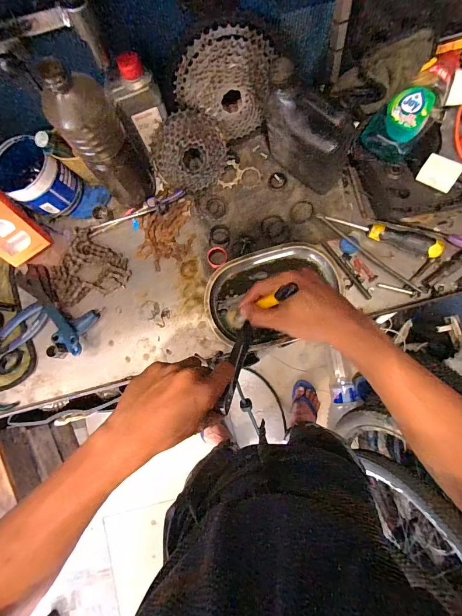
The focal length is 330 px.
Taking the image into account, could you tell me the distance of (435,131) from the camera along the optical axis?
1.610 ft

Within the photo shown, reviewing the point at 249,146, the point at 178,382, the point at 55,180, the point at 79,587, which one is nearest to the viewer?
the point at 178,382

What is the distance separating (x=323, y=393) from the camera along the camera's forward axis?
1.30 metres

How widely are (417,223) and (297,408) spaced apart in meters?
0.90

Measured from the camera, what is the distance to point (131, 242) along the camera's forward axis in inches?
23.06

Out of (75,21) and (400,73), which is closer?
(75,21)

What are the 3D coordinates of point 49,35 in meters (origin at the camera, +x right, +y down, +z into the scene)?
(-0.208, -0.313, 0.379)

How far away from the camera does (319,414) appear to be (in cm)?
129.5

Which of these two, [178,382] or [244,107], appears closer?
[178,382]

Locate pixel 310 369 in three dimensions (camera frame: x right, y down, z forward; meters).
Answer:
(0.321, 0.248, 1.331)

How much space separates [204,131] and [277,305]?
321mm

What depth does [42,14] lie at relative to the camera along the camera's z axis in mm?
361

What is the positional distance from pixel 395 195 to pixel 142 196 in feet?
1.34

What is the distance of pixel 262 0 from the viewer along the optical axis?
437mm

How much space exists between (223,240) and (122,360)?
0.878ft

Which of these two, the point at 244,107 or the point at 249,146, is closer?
the point at 244,107

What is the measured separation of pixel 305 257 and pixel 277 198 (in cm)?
12.1

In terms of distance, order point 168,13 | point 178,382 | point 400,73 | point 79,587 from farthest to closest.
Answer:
point 79,587 > point 400,73 > point 168,13 > point 178,382

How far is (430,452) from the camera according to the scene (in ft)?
1.07

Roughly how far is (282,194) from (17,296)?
1.667 feet

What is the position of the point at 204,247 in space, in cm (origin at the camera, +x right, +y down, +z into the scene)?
(-4.6, -10.6, 57.6)

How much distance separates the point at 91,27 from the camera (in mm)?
390

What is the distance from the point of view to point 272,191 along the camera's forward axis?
0.58 meters
